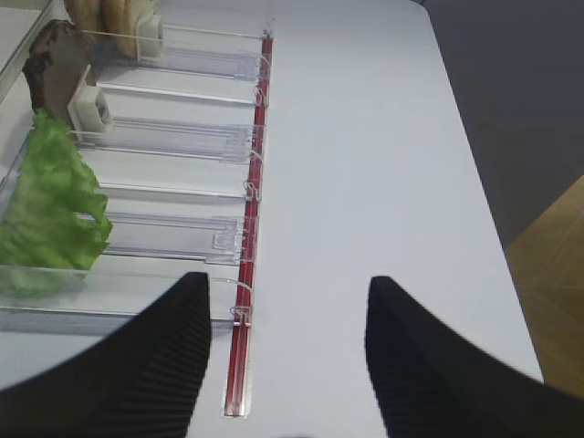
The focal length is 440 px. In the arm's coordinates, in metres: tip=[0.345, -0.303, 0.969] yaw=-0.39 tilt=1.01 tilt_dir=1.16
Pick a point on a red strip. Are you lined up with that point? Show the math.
Red strip: pixel (251, 274)
Going straight down, the gripper lands at: (277, 423)
Error right in the image ≈ -0.022 m
Error up in the image ≈ 0.096 m
Image right, in the arm's axes = (cos(yaw), sin(yaw)) = (cos(-0.39), sin(-0.39)) = (0.925, -0.380)
Image up, in the arm's axes = (-sin(yaw), cos(yaw)) = (0.380, 0.925)
Move = error right * image right + error up * image up = -0.022 * (0.925, -0.380) + 0.096 * (0.380, 0.925) = (0.016, 0.097) m
Goal = tip + move = (0.345, -0.303) + (0.016, 0.097) = (0.361, -0.206) m
Distance to move = sqrt(0.016^2 + 0.097^2) = 0.098 m
Lined up (within 0.02 m)? 0.098 >= 0.02, so no
